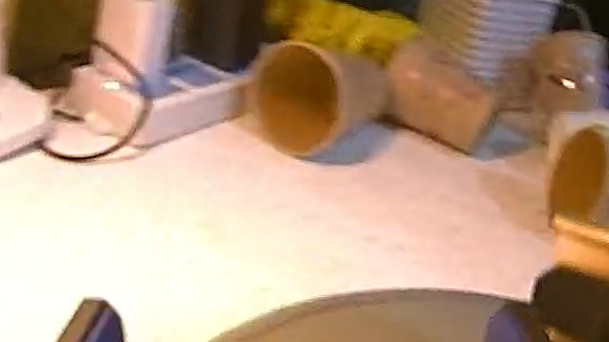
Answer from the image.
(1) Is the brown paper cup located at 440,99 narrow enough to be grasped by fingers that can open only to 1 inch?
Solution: no
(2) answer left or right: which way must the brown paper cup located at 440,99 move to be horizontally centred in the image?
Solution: left
